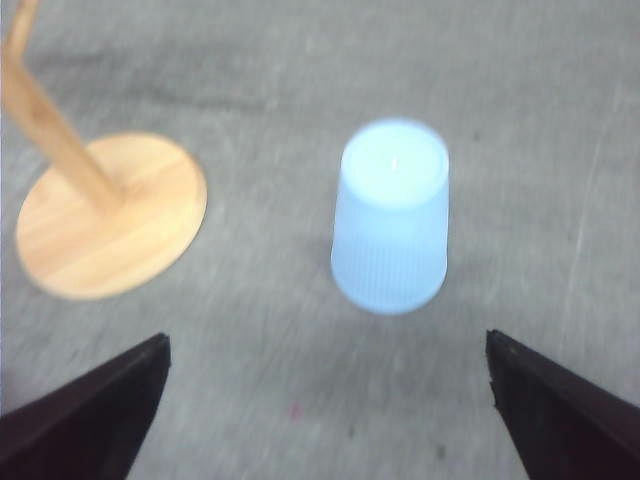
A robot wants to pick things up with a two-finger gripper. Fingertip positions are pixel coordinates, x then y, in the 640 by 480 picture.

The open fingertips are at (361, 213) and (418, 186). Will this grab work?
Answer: No

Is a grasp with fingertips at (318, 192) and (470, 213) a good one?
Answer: Yes

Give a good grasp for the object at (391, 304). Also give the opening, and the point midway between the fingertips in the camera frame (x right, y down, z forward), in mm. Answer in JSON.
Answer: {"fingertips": [[321, 204], [463, 213]], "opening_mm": 81, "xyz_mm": [36, -17, 261]}

